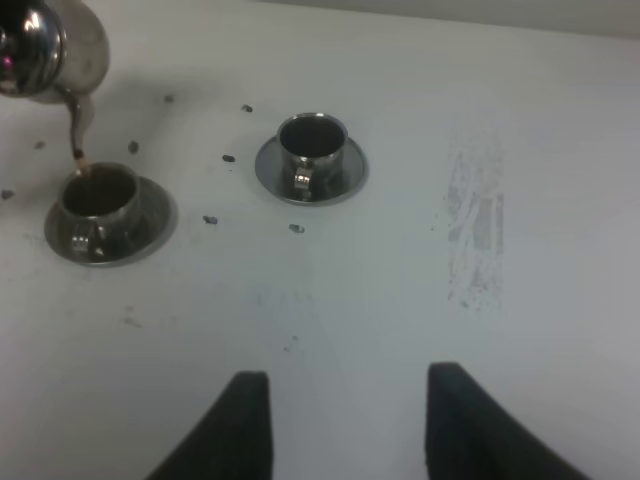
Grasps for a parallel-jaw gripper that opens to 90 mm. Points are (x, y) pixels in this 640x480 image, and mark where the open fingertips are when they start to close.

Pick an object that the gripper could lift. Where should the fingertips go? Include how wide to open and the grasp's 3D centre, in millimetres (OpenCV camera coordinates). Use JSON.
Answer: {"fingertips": [[50, 238], [162, 201]], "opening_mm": 87, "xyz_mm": [-162, -19, 469]}

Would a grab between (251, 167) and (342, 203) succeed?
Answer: No

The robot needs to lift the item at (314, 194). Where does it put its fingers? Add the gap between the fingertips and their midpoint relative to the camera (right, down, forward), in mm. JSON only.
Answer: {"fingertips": [[258, 162], [364, 167]], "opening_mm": 89, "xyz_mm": [-6, -67, 508]}

